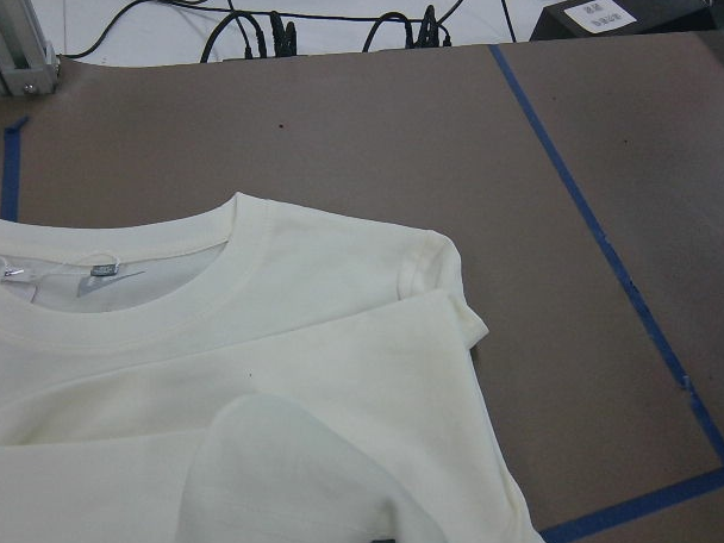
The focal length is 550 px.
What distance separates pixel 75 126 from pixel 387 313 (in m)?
0.262

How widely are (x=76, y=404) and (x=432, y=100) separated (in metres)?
0.349

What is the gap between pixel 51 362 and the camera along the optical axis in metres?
0.311

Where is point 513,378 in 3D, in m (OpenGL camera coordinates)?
(0.095, -0.067, -0.345)

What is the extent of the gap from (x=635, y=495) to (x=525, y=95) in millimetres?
335

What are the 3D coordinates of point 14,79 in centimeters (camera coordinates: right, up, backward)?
(-24.2, 13.4, -38.8)

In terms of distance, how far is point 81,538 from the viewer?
26.6 centimetres

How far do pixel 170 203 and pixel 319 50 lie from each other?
0.352 meters

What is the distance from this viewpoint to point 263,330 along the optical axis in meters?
0.339

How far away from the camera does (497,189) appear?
16.80 inches

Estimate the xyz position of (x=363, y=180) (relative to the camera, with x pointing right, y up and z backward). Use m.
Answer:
(0.001, 0.068, -0.413)

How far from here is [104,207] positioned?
14.49 inches

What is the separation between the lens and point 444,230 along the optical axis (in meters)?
0.399

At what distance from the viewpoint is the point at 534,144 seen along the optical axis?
18.08 inches

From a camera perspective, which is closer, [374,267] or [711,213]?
[374,267]

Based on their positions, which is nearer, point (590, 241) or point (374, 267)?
point (374, 267)

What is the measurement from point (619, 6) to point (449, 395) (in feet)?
1.862

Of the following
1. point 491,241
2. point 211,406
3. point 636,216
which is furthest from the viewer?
point 636,216

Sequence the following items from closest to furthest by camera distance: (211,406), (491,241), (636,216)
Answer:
1. (211,406)
2. (491,241)
3. (636,216)

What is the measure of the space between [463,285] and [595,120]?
226mm

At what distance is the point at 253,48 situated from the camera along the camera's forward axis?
0.637m

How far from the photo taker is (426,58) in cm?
49.8

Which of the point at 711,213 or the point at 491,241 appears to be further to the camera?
the point at 711,213
